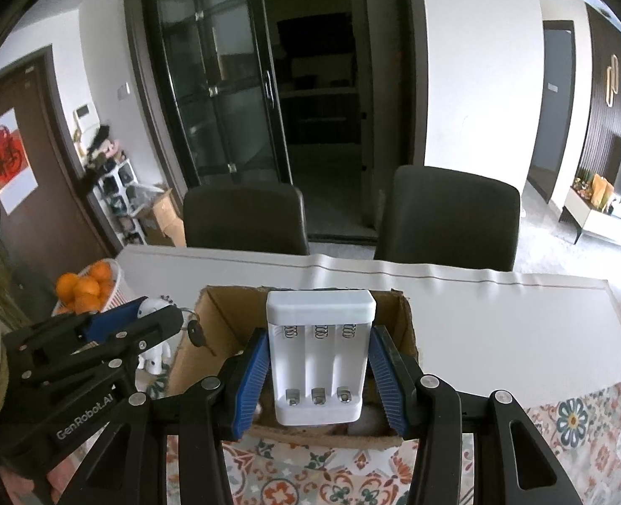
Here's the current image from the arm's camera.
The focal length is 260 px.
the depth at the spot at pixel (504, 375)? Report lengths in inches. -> 11.1
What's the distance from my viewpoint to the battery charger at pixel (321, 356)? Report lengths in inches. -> 4.4
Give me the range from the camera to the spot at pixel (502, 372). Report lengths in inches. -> 11.3
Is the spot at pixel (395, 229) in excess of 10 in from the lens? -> Yes.
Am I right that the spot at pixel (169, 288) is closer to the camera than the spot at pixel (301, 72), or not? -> Yes.
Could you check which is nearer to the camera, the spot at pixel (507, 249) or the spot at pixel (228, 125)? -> spot at pixel (507, 249)
